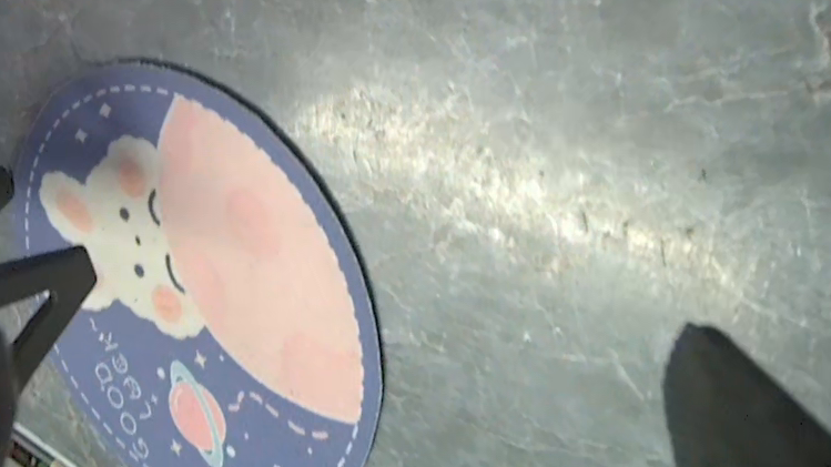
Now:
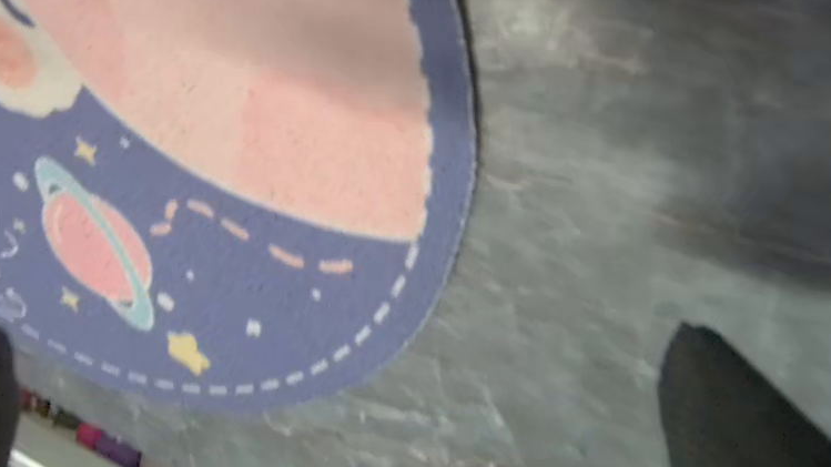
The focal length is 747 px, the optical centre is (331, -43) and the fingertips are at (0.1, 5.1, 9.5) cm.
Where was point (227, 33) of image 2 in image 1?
[276, 311]
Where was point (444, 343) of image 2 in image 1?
out of view
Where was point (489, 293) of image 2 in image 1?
[391, 455]
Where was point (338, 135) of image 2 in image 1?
[322, 366]
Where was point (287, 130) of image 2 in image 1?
[299, 361]
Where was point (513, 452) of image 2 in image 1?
out of view
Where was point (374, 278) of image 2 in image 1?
[337, 443]
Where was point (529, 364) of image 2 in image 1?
out of view
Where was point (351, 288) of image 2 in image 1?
[326, 448]
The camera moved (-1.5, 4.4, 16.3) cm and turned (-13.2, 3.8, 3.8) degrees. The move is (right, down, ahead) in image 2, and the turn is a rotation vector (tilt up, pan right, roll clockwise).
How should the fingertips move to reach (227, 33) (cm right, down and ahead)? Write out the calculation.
Match in image 1: (276, 311)
Lens distortion: small, but non-square pixels can throw off triangulation
Estimated depth ~ 12.1 cm
Right of the camera = (x - centre x) * depth / focal length = (227 - 331) * 12.1 / 747 = -1.7 cm
Down from the camera = (y - centre y) * depth / focal length = (33 - (-43)) * 12.1 / 747 = 1.2 cm
Offset = (right, down, depth) - fingertips = (-1.7, 1.2, 12.1) - (0.1, 5.1, 9.5) = (-1.8, -3.9, 2.6) cm
Between the fingers? no
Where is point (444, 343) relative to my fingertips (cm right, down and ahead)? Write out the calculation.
Match in image 1: out of view, so can't triangulate
Estimated depth ~ 13.1 cm
Right of the camera ~ 2.0 cm
Down from the camera ~ 6.3 cm
Offset = (right, down, depth) - fingertips = (2.0, 6.3, 13.1) - (0.1, 5.1, 9.5) = (1.9, 1.2, 3.6) cm
Between the fingers? no
